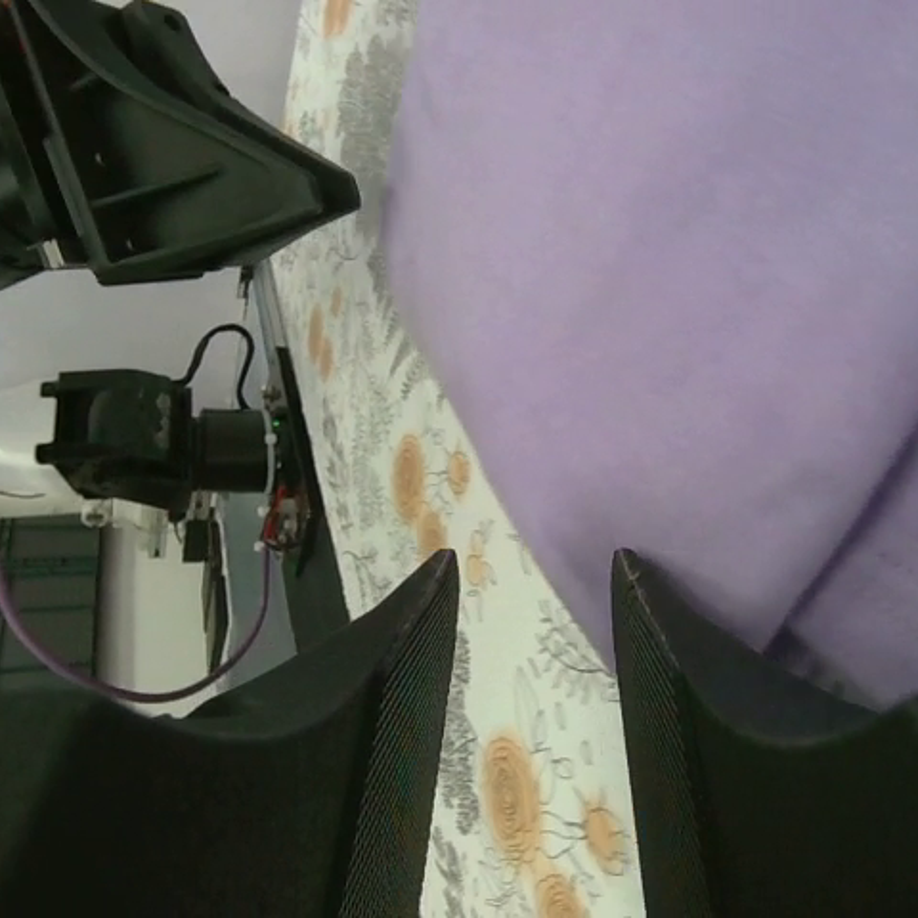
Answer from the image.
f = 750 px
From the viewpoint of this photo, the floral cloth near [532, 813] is 23.0 centimeters away.
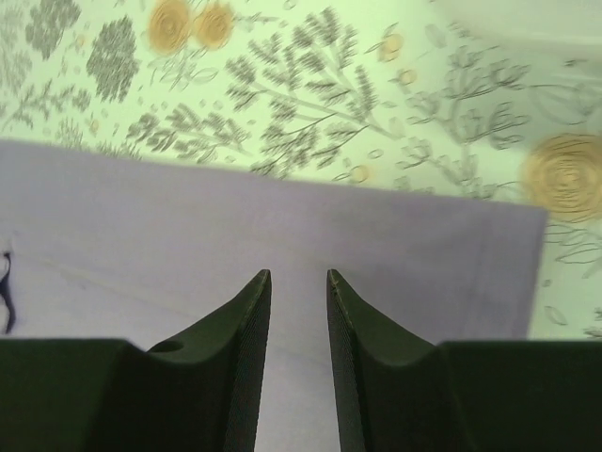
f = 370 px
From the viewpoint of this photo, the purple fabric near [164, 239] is 26.4 centimeters away.
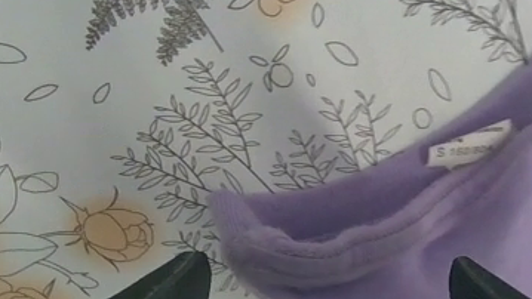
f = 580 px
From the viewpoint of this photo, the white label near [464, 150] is 18.0 centimeters away.
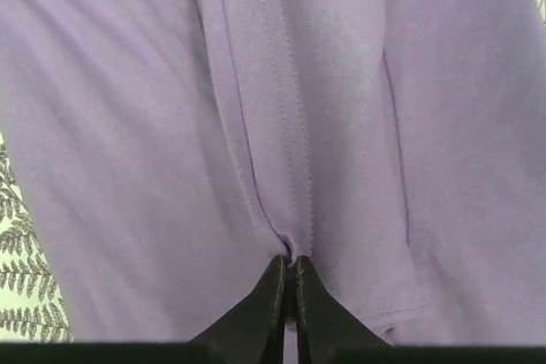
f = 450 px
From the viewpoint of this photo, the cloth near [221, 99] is 17.6 centimeters away.
